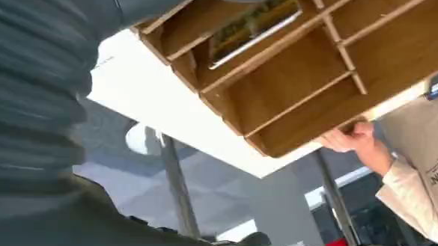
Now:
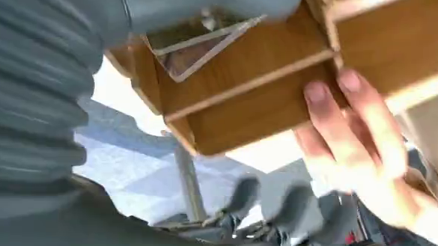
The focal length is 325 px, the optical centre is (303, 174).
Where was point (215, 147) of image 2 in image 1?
moved
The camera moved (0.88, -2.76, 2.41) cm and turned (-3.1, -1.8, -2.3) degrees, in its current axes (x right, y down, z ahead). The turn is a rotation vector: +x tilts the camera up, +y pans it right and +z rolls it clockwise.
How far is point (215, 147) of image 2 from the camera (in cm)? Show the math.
In image 1: it moved, so can't triangulate
Depth by eye ≈ 22.2 cm
